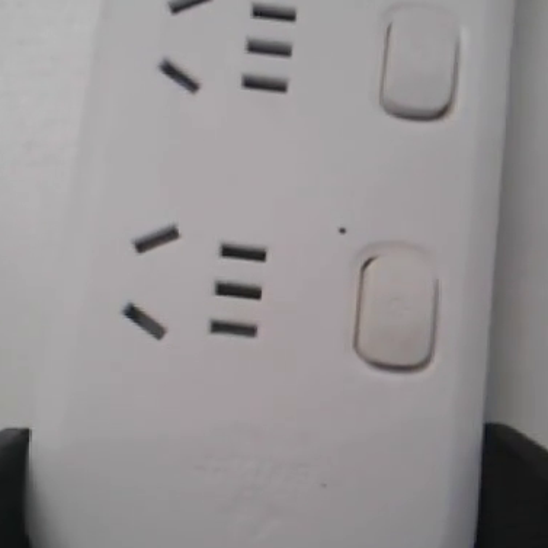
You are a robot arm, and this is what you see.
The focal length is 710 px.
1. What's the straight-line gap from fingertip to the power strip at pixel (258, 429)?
Around 19mm
